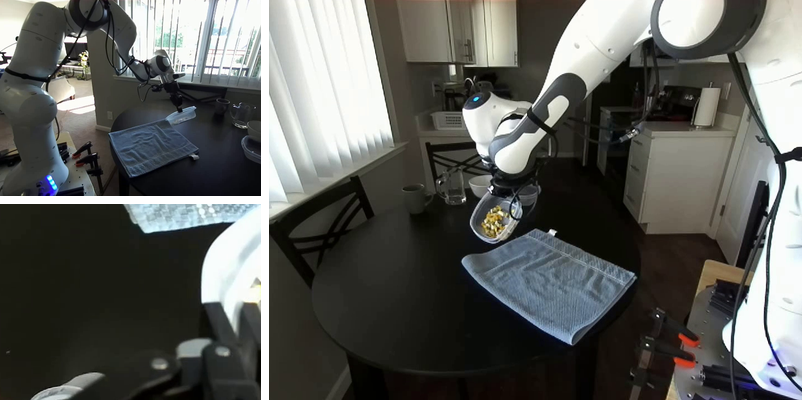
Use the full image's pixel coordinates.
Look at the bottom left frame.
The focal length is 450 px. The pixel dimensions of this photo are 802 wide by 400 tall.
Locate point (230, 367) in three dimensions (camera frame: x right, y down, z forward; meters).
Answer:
(0.027, 0.018, 0.122)

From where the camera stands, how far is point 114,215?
39.0 cm

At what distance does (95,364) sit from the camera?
0.55 m

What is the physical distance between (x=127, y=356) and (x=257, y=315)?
0.36 meters

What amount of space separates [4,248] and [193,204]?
22.2cm

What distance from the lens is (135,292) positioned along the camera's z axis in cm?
44.0

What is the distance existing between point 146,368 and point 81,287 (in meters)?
0.35

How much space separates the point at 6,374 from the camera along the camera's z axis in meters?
0.65

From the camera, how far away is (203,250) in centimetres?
37.6

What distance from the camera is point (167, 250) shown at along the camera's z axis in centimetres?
39.1

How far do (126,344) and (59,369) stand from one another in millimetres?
131

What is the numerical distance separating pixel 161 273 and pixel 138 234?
43mm

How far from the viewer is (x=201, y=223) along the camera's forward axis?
35.8cm

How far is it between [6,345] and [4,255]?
0.16m

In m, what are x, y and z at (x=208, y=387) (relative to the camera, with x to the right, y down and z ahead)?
(0.019, 0.020, 0.108)

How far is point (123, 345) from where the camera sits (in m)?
0.50

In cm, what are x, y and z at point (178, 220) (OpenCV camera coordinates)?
(3.9, -6.6, 36.3)

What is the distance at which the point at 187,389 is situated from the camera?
0.12 m
